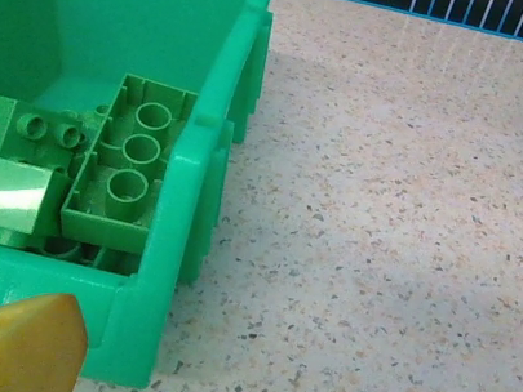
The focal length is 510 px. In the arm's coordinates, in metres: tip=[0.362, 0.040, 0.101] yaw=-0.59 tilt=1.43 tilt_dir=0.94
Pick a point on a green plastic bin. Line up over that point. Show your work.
Green plastic bin: at (44, 21)
Going straight down, the gripper lands: below the picture
Error right in the picture ≈ -0.131 m
Error up in the picture ≈ 0.170 m
Picture right, in the arm's axes = (cos(yaw), sin(yaw)) = (cos(-0.59), sin(-0.59)) = (0.831, -0.556)
Picture up, in the arm's axes = (-sin(yaw), cos(yaw)) = (0.556, 0.831)
Move = error right × picture right + error up × picture up = -0.131 × (0.831, -0.556) + 0.170 × (0.556, 0.831) = (-0.014, 0.214) m
New position = tip + move = (0.362, 0.040) + (-0.014, 0.214) = (0.348, 0.254) m
Length of the move = √((-0.014)² + 0.214²) = 0.214 m
Already lined up (within 0.02 m)? 0.214 ≥ 0.02, so no
